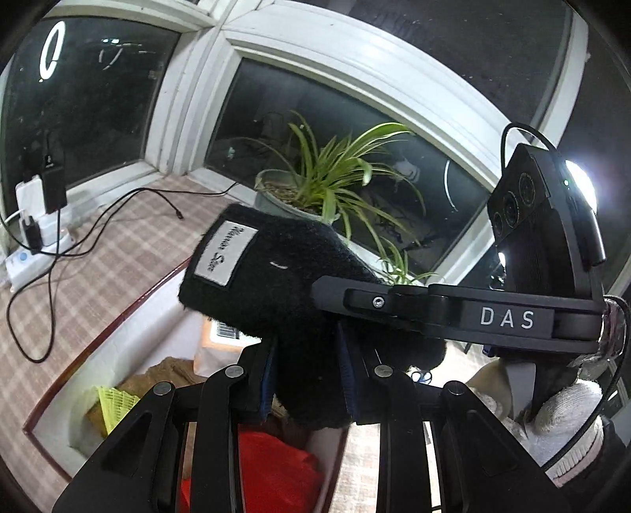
For the brown cloth at (166, 375) and the open box at (130, 312), how much farther from the camera is the first? No need to be exact. Reply in plain English.
=> The brown cloth at (166, 375) sits 3 cm further back.
Depth of point (193, 135) from the viewer? No need to be exact. Reply in plain English.
=> It's about 43 cm away.
Quick check: how far is the open box at (130, 312) from the brown cloth at (166, 375)? No need to be exact. Reply in plain English.
=> My estimate is 7 cm.
Would you say point (451, 206) or point (141, 314) is farther from the camera? Reply in plain English.
=> The more distant is point (451, 206).
Can you tell me whether point (147, 254) or point (479, 354) is closer to the camera? Reply in plain English.
=> Point (147, 254) is closer.
What's the distance from my viewpoint to point (253, 76)? No need to be exact. Reply in plain English.
=> 39 cm or so.
